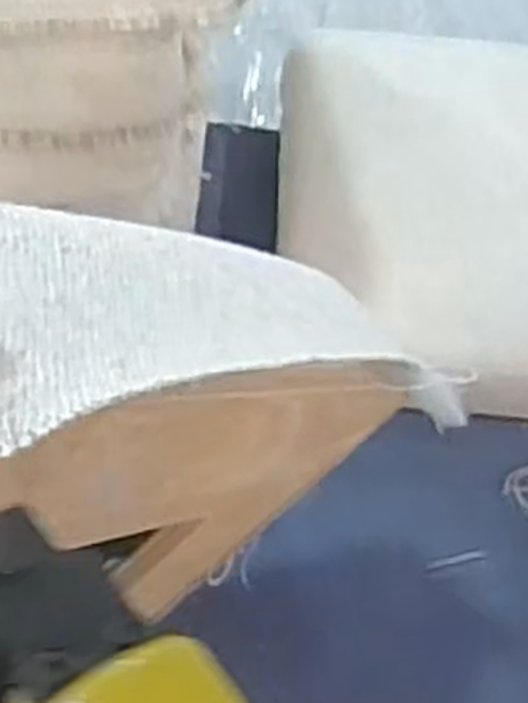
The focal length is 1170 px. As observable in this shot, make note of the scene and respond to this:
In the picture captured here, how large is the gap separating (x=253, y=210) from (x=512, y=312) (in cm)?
30.3

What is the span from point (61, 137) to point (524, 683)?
0.51m

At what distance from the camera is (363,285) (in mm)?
979

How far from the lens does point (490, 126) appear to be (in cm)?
112.8

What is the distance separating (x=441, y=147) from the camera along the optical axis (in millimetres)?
1108

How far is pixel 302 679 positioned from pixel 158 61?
44.1 cm

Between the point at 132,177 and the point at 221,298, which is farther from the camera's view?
the point at 132,177

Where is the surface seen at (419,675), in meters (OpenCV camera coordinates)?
(0.116, 0.242, 0.861)

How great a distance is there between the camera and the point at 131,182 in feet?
2.76

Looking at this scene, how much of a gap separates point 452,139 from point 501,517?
0.38 m

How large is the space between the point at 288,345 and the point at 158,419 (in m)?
0.08

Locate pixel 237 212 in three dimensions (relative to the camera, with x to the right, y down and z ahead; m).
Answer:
(-0.025, -0.134, 1.153)

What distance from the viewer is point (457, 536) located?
923 millimetres

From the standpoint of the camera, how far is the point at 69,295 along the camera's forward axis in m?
0.36

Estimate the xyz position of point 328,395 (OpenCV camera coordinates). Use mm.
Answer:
(30, 21, 548)

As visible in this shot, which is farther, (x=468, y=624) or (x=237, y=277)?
(x=468, y=624)

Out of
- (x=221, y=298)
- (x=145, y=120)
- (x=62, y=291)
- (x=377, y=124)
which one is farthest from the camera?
(x=377, y=124)

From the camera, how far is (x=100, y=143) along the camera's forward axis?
770mm

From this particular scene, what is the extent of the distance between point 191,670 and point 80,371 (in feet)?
0.37

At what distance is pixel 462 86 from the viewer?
1160 millimetres

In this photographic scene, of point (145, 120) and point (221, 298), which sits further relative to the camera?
point (145, 120)

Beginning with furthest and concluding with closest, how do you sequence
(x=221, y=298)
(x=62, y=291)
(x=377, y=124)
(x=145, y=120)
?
1. (x=377, y=124)
2. (x=145, y=120)
3. (x=221, y=298)
4. (x=62, y=291)

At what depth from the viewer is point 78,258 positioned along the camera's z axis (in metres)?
0.38
